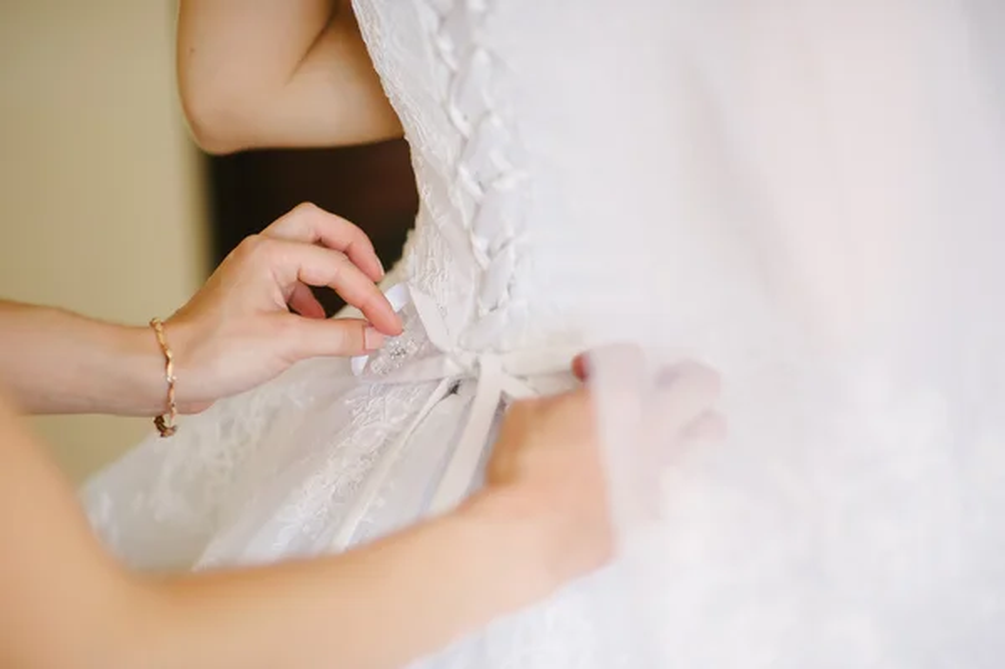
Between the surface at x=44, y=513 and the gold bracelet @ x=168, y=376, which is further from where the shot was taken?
gold bracelet @ x=168, y=376
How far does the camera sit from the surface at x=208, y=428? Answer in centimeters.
90.6
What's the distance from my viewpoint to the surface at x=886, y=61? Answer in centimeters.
64.1
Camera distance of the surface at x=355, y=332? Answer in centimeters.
75.9
